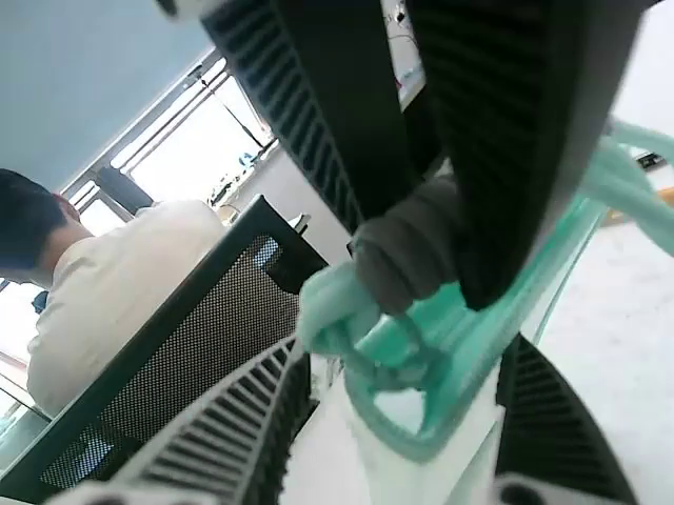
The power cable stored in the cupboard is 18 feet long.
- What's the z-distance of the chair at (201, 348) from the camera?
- 0.60 m
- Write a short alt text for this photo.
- A gripper with ridged black fingers holds a knotted pale green item, with a person in a white top seated in the background.
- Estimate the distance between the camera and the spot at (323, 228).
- 2.70 m
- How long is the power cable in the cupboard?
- The power cable in the cupboard is 18 feet long.
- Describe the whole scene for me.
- The view is tilted, with black ridged gripper fingers up close around a thin, pale green item that is tied or bunched together. On the left, a dark-haired person in a white top sits facing away on a mesh-backed chair. Bright windows and a pale wall are behind them, and a white surface is on the right.
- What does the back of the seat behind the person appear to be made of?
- It appears to be a dark mesh stretched in a solid frame.
